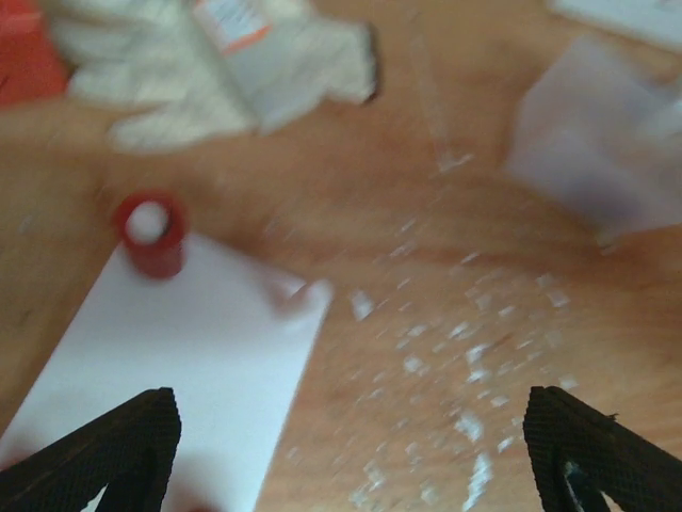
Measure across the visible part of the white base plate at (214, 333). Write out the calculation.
Real size ≈ 12.0 cm
Edge pixels: (63, 337), (285, 419)
Apparent size = √((285 - 63)² + (419 - 337)²) = 237 px
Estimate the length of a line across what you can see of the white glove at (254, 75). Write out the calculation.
Real size ≈ 20.5 cm
Edge pixels: (75, 75), (373, 75)
Apparent size = 373 - 75 = 298 px
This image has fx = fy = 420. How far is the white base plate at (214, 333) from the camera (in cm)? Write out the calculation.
Distance from the camera = focal length · real size / apparent size = 420 · 12.0 / 237 = 21.3 cm
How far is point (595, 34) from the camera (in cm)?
47.4
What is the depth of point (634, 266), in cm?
38.8
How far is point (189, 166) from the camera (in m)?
0.263
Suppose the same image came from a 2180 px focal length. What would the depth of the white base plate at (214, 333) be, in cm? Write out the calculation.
Distance from the camera = focal length · real size / apparent size = 2180 · 12.0 / 237 = 110.4 cm
